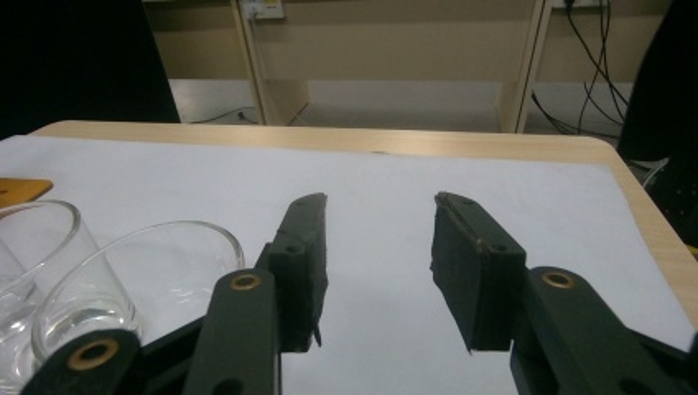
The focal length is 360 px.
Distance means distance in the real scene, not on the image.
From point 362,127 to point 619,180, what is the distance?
170.5cm

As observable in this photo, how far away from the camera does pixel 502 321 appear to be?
0.074 m

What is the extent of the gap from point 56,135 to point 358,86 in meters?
2.165

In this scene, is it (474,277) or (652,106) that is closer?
(474,277)

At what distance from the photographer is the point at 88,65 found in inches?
51.10

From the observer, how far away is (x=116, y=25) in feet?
4.107

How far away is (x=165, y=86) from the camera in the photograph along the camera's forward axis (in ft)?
4.528

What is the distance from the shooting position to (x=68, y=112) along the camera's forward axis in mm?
1285

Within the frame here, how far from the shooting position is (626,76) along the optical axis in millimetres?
1337

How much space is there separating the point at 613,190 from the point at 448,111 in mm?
1899

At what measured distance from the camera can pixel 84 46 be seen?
4.188 feet

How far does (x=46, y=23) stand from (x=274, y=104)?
0.950m

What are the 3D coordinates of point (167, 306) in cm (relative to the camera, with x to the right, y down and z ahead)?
(-9.1, 5.5, 17.9)

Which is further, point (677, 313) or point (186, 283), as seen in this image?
point (677, 313)

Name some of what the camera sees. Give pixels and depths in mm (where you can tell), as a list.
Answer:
- glass (145,278)
- white mat (379,198): 309 mm

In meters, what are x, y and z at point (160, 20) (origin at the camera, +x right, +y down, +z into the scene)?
(-0.883, -0.832, 1.665)

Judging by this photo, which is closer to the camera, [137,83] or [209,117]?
[137,83]

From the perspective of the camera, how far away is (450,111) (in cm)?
209.0
